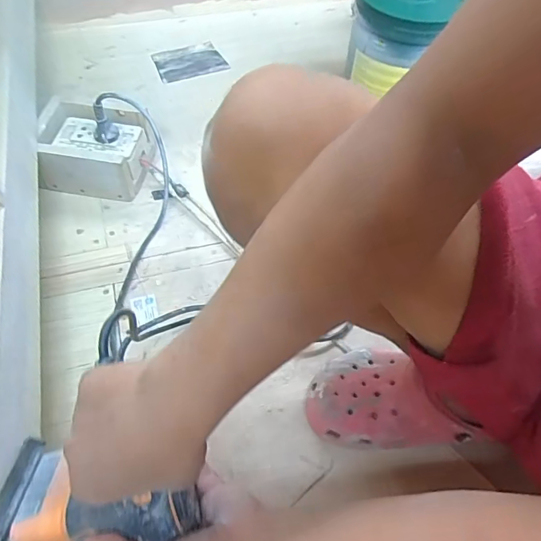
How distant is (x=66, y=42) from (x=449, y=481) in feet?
3.271

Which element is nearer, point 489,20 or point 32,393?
point 489,20

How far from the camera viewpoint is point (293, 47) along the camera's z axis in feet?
3.251

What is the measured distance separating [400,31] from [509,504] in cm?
62.2

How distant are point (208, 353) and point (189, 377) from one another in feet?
0.052

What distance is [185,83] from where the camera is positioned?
873mm

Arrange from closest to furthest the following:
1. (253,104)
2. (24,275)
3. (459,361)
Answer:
(253,104), (459,361), (24,275)

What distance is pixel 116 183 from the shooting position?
657 millimetres

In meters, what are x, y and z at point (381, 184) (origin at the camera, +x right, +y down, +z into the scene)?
(0.055, -0.042, 0.221)

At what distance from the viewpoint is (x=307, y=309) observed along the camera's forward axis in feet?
0.785

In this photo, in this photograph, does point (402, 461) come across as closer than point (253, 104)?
No

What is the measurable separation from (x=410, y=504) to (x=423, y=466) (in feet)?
0.737

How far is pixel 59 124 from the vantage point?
695mm

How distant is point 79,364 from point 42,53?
0.635 m

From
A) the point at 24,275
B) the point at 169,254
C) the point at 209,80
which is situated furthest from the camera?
the point at 209,80

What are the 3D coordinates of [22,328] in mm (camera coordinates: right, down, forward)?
(-242, 56, 438)

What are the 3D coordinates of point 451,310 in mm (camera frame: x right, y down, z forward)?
(125, 28, 308)

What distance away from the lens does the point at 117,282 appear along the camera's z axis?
1.981ft

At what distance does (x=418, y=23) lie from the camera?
0.635m

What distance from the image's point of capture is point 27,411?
39.6 cm

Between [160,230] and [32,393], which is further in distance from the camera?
[160,230]

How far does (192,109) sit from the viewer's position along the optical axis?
83.6 centimetres

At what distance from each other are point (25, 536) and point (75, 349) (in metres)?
0.281
